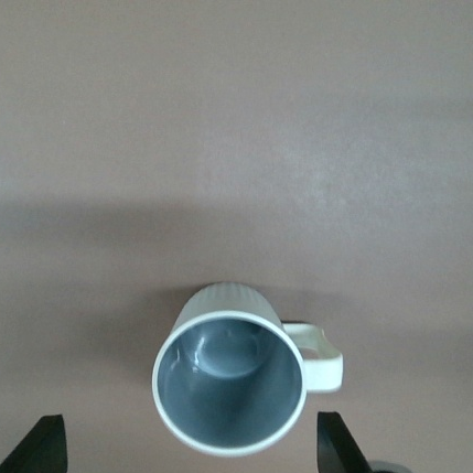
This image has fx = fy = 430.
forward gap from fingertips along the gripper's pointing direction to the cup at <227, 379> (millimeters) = 152
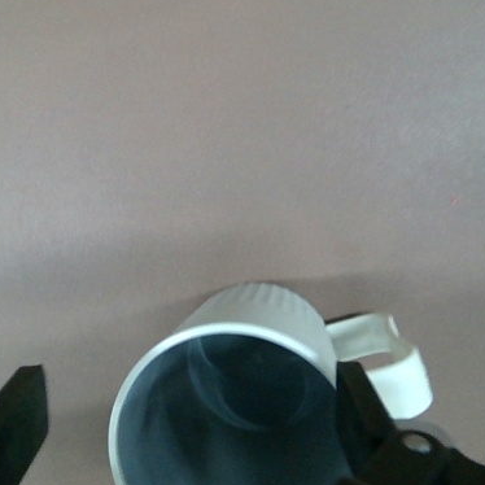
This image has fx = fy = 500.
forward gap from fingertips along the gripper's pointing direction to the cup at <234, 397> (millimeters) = 65
